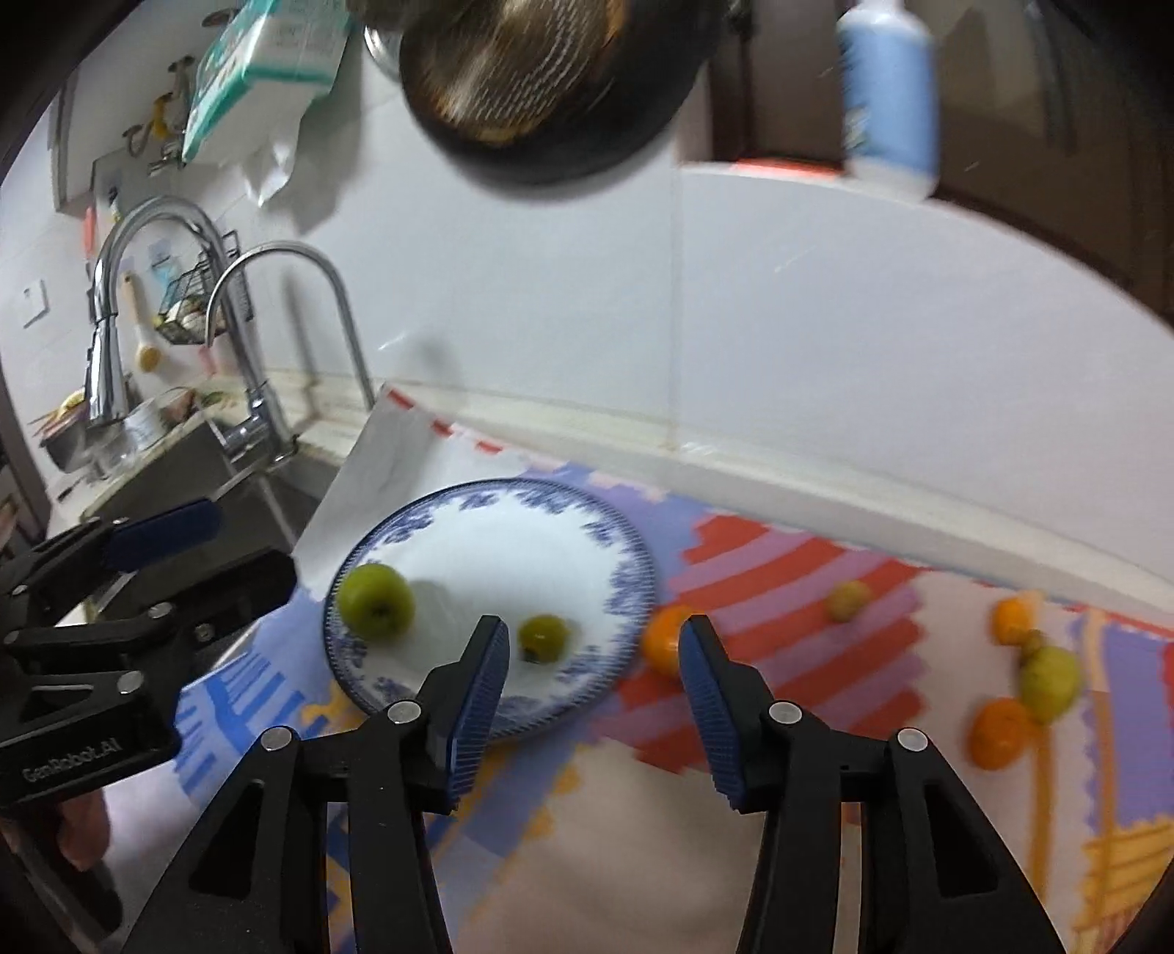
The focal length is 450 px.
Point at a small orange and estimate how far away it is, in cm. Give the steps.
Pixel: (662, 634)
Edges: (656, 671), (676, 604)
Size in the image = √((676 − 656)² + (671 − 604)²) = 70 px
Real size ≈ 3.7 cm
Distance = focal length × real size ÷ size in the image = 450 × 3.7 ÷ 70 = 23.8 cm
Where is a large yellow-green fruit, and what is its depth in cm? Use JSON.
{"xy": [376, 604], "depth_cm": 23.7}
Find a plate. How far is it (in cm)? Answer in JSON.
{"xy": [515, 548], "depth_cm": 31.8}
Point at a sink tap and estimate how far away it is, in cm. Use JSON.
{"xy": [266, 425], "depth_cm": 46.0}
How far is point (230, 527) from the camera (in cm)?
40.6
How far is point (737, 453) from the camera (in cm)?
31.6
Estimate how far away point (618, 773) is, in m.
0.194
